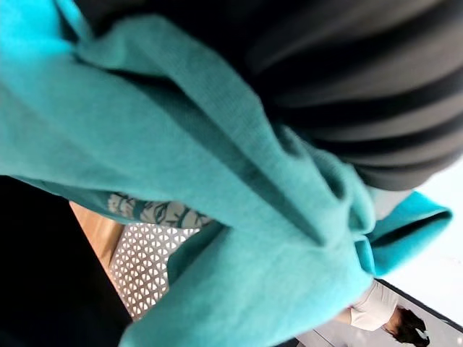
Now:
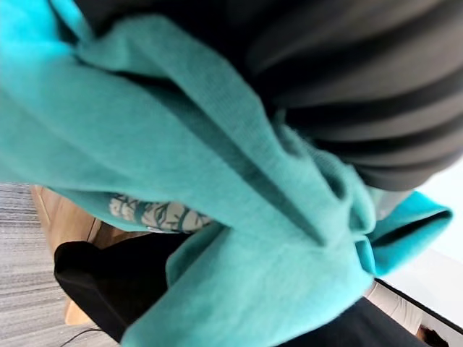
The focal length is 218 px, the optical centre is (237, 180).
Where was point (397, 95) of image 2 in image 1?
on the gripper
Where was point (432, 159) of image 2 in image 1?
on the gripper
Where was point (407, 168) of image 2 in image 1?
on the gripper
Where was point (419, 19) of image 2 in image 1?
on the gripper
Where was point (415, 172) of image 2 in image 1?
on the gripper
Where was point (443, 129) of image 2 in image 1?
on the gripper
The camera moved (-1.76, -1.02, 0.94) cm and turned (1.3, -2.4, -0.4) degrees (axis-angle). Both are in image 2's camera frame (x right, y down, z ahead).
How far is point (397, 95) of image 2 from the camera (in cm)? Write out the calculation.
Match in image 1: it moves with the camera, so can't triangulate
Estimated depth ≈ 5.8 cm
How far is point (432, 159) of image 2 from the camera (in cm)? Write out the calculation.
Match in image 1: it moves with the camera, so can't triangulate
Estimated depth ≈ 7.3 cm
